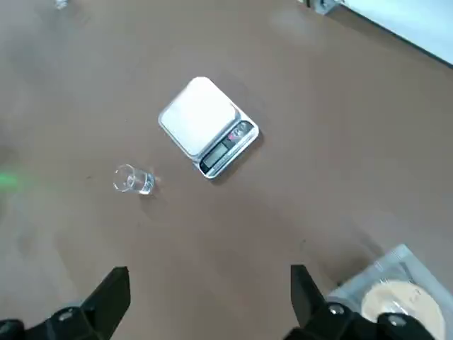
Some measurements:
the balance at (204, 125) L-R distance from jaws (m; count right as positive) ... -0.040
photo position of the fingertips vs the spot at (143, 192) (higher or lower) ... lower
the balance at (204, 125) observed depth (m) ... 0.575
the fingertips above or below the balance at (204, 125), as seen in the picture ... below
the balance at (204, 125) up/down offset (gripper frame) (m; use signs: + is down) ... -0.100
